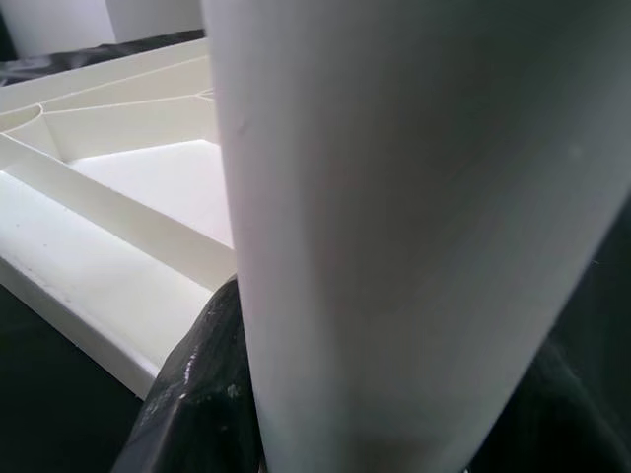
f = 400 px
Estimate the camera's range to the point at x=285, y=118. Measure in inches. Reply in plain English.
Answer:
Relative to the camera, the point at x=285, y=118 sits at a depth of 2.0 inches.
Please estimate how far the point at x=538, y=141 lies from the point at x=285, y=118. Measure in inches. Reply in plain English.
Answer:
Taking depth into account, the point at x=538, y=141 and the point at x=285, y=118 are 1.2 inches apart.
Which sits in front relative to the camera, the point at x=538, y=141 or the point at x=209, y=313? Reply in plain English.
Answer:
Looking at the point at x=538, y=141 and the point at x=209, y=313, what sits nearer the lens is the point at x=538, y=141.
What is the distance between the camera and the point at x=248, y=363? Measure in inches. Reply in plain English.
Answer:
The distance from the camera to the point at x=248, y=363 is 2.5 inches.
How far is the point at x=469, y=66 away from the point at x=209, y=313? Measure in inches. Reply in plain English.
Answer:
Measured point to point, the point at x=469, y=66 and the point at x=209, y=313 are 2.0 inches apart.
